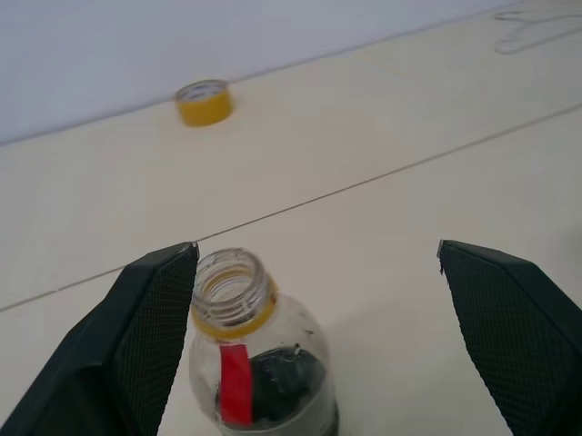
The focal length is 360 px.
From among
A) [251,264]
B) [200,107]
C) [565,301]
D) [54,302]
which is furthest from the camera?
[200,107]

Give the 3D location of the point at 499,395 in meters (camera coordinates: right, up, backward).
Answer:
(0.045, -0.038, -0.075)

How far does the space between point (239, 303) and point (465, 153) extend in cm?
35.8

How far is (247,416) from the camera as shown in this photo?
5.15 inches

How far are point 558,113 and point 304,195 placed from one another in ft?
1.07

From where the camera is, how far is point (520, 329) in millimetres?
69

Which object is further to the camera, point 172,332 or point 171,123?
point 171,123

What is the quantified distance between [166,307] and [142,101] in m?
0.64

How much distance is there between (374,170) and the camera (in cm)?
39.8

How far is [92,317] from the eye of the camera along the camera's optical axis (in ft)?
0.21

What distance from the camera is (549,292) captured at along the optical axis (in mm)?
67

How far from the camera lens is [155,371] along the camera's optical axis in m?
0.07

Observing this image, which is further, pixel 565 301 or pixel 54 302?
pixel 54 302

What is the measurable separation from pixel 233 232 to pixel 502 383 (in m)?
0.30

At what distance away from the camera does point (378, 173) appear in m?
0.39

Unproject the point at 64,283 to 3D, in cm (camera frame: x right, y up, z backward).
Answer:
(-22.3, -6.3, -35.1)

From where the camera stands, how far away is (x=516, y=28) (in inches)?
25.46

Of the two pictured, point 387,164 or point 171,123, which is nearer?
point 387,164

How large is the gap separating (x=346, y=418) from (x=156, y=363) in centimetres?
16.8

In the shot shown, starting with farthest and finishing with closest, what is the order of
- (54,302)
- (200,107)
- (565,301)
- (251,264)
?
(200,107) → (54,302) → (251,264) → (565,301)

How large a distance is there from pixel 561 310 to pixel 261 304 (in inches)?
3.43

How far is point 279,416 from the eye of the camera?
134 millimetres

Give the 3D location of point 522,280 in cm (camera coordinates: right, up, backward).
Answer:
(4.6, -1.2, -7.1)
